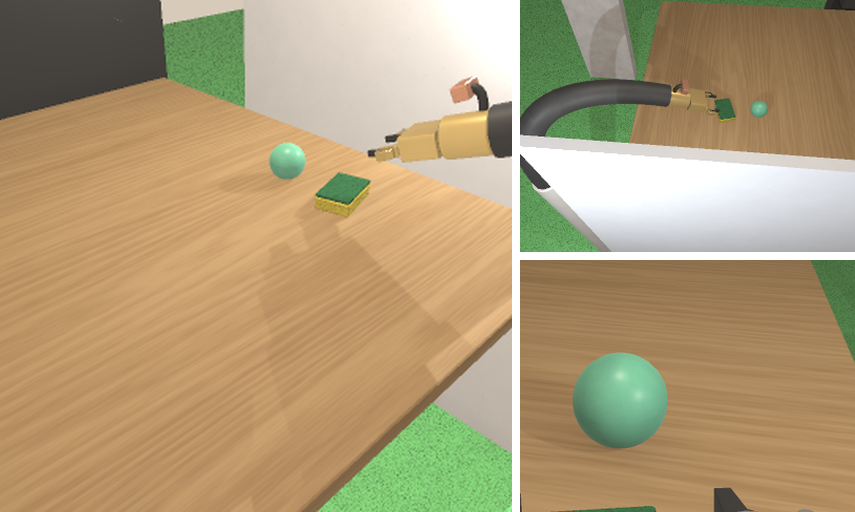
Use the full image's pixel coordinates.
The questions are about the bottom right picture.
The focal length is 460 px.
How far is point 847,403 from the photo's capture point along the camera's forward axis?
0.401 metres

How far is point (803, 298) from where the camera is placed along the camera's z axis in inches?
24.54

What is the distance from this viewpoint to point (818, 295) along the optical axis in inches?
24.98

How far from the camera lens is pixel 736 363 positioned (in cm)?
45.3

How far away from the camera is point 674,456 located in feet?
1.077

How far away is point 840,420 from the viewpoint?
0.379 m
